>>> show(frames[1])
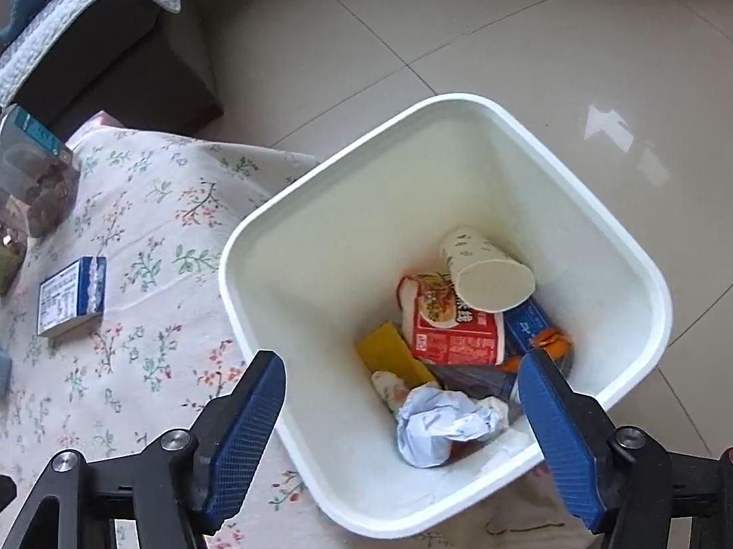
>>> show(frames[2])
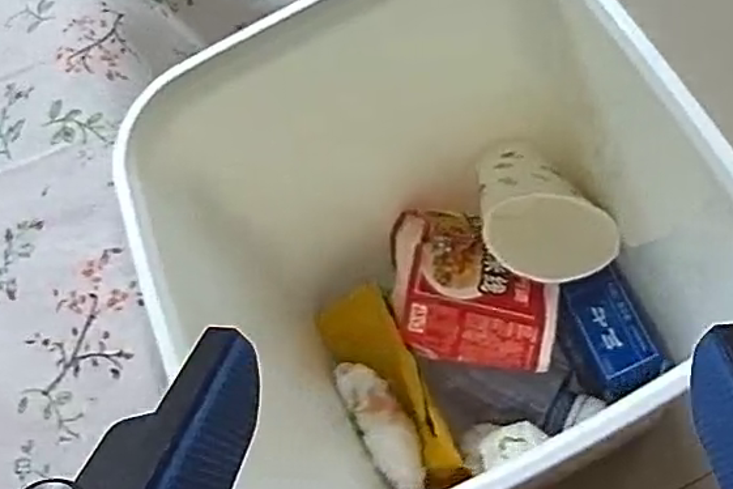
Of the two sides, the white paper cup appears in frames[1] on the right.
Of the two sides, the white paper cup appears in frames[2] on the right.
